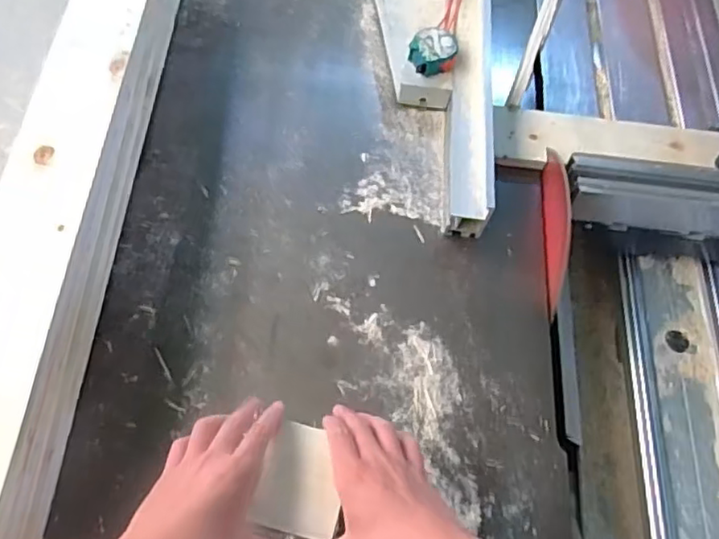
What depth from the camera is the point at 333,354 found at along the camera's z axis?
2.301 feet

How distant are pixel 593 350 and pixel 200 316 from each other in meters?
0.562

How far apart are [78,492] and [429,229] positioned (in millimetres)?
482

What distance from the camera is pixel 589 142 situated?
0.847 meters

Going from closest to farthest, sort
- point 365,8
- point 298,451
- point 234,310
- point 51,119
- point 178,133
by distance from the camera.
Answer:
point 298,451 < point 51,119 < point 234,310 < point 178,133 < point 365,8

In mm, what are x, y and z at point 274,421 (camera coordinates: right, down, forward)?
(-73, 130, 533)

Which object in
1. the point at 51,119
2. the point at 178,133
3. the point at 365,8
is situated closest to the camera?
the point at 51,119

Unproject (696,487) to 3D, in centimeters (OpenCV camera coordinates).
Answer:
(41.6, 26.8, 76.8)

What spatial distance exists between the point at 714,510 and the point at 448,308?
41.0cm

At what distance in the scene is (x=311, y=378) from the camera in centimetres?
68.9

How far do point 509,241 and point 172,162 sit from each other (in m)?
0.439

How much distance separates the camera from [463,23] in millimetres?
857

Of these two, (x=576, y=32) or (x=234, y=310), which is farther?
(x=576, y=32)

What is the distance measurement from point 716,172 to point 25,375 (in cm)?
80.8

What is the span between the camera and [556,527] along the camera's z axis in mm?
643

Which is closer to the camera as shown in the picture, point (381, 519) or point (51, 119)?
point (381, 519)

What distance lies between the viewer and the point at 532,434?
0.680 meters

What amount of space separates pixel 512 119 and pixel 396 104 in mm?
161

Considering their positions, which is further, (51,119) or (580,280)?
(580,280)

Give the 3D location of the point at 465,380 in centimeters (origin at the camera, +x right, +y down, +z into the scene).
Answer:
(12.0, 12.5, 70.4)

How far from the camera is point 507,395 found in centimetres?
70.0

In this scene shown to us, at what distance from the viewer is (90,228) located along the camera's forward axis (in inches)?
24.80

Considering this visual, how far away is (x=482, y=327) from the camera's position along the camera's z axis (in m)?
0.734
